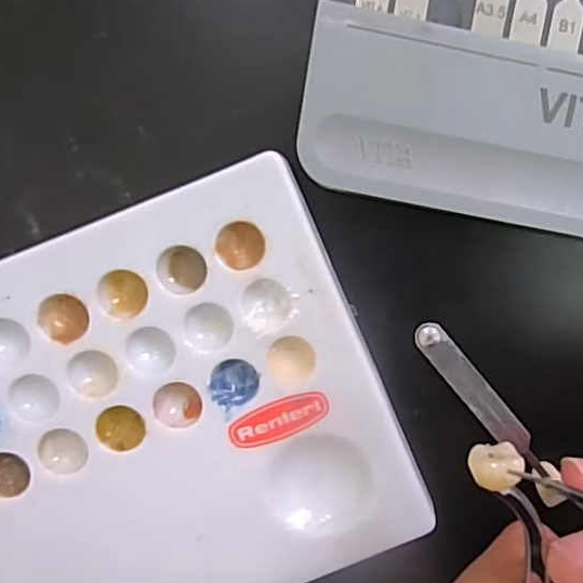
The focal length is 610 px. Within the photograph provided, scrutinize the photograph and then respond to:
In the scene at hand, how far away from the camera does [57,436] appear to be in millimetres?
149

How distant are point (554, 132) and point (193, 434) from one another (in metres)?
0.104

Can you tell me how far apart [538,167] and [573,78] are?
0.020 meters

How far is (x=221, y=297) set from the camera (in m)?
0.139

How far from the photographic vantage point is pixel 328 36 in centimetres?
13.4

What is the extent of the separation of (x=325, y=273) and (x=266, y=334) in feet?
0.061

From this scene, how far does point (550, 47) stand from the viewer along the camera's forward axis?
0.420 ft

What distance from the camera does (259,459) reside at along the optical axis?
14.2cm

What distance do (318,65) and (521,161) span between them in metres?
0.048

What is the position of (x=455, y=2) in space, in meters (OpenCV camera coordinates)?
(0.036, -0.062, 0.131)

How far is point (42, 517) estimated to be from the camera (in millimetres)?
150

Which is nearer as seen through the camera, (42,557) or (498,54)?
(498,54)

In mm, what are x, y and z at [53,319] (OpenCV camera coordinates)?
(-49, 7, 144)

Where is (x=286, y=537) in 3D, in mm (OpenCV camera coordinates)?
(-1, 57, 142)

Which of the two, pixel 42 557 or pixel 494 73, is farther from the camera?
pixel 42 557

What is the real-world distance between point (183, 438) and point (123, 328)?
1.08 inches

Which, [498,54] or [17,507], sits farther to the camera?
[17,507]

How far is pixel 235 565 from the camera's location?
0.144m

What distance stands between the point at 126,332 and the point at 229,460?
1.42 inches

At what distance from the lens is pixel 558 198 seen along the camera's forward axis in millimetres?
129

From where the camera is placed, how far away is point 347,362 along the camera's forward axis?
13.6cm
